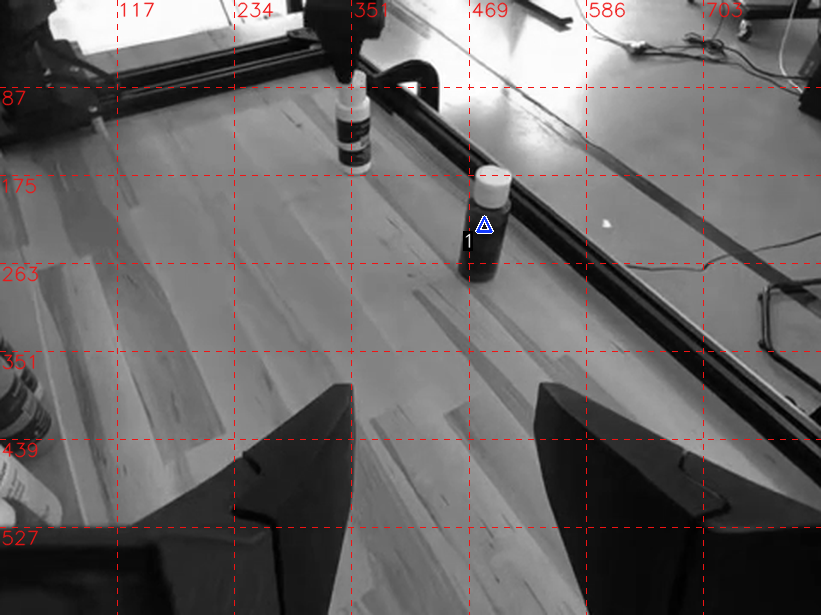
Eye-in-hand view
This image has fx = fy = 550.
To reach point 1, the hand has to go right.
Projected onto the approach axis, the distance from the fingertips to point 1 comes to 13 inches.
